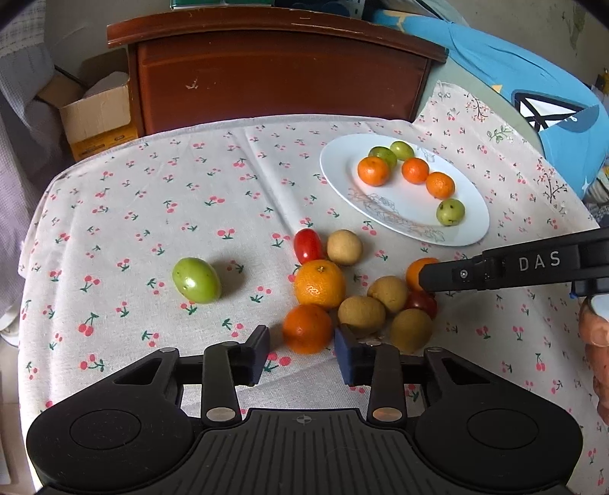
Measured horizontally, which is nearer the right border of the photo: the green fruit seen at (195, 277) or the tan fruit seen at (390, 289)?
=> the tan fruit
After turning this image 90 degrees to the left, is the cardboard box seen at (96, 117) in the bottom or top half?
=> bottom
